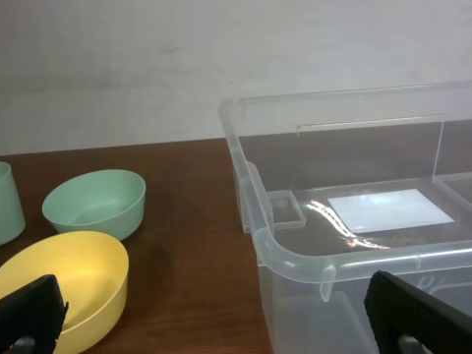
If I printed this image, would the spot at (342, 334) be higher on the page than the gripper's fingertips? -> No.
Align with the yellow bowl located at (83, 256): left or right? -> Pretty sure it's left.
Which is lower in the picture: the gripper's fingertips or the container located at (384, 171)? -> In the picture, the gripper's fingertips appear lower than the container located at (384, 171).
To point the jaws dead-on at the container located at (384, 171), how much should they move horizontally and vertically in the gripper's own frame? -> In the gripper's own frame, pointing the fingers straight at the container located at (384, 171) calls for a shift of 228 millimeters to the right and 112 millimeters down.
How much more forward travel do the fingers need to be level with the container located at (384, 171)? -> Something like 325 millimeters.
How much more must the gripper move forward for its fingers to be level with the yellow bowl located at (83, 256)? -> 179 millimeters along the approach axis.
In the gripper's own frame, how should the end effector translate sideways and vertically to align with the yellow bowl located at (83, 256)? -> Go 134 millimeters to the left and 137 millimeters down.
